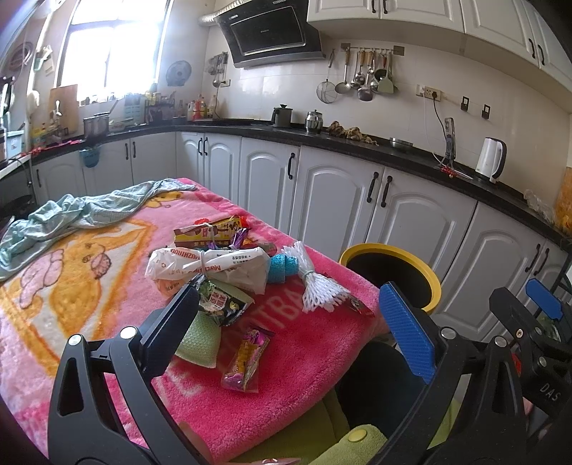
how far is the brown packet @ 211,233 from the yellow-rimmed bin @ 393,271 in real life Approx. 51.0 centimetres.
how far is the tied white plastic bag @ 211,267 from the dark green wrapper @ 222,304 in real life Approx. 5.8 centimetres.
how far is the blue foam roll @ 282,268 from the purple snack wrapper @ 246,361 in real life Approx. 15.1 centimetres.
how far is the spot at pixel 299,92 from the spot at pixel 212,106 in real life Approx. 96.1 centimetres.
